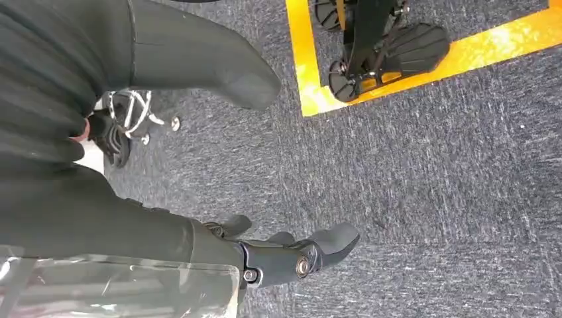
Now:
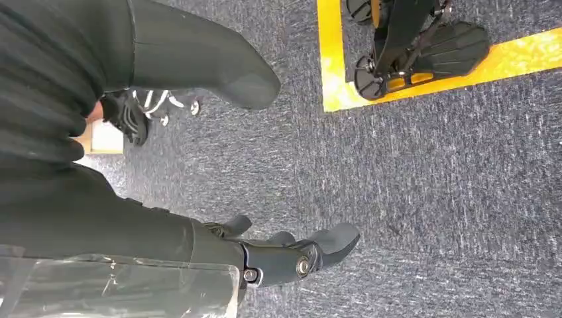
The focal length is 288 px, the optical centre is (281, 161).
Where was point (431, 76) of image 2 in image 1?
[400, 74]
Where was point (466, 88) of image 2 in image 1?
[433, 83]
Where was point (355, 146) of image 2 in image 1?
[335, 147]
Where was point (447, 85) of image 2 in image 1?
[415, 82]
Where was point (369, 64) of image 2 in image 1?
[341, 67]
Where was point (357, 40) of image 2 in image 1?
[328, 47]
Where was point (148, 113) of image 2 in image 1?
[128, 133]
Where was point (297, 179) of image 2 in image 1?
[282, 185]
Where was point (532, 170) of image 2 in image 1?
[500, 154]
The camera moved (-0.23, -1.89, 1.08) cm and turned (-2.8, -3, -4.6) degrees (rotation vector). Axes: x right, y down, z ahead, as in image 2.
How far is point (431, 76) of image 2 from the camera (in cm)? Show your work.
Match in image 1: (400, 74)
Lens distortion: small
Corrected for the turn = (400, 74) rotated by (2.8, 3, 4.6) degrees = (428, 67)
Parallax in y = 67 - 76 = -9 px, too small to triangulate
Depth ≈ 53.4 cm
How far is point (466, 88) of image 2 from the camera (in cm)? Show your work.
Match in image 1: (433, 83)
Lens distortion: small
Corrected for the turn = (433, 83) rotated by (2.8, 3, 4.6) degrees = (462, 79)
Parallax in y = 79 - 88 = -9 px, too small to triangulate
Depth ≈ 50.9 cm
